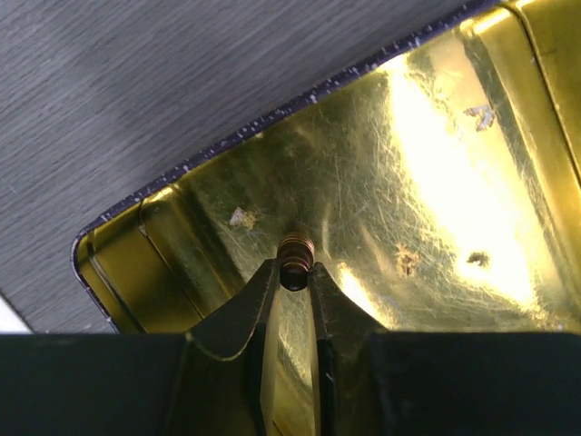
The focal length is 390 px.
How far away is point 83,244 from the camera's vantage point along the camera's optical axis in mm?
122

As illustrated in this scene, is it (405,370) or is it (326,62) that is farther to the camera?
(326,62)

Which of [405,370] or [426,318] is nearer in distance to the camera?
[405,370]

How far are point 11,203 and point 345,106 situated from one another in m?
0.153

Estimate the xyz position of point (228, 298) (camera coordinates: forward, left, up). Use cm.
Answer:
(17.9, 2.8, -3.7)

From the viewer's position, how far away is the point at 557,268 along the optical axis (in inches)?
6.51

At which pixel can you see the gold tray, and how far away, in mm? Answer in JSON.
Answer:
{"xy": [501, 181], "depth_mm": 157}

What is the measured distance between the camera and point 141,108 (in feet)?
0.531

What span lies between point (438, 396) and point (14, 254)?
0.208 m

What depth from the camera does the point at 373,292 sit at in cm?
17.4

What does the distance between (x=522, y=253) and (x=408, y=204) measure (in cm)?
5.4

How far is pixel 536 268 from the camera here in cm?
16.6

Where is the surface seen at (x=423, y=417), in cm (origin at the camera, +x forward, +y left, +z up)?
(2.9, -1.0, -1.5)

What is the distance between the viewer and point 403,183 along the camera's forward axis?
160 millimetres

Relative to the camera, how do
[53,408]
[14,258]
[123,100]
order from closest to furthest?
[53,408]
[123,100]
[14,258]

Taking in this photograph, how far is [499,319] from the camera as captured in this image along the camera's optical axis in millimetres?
174

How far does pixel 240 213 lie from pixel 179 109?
0.049 metres

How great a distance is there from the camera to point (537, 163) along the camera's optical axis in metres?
0.153
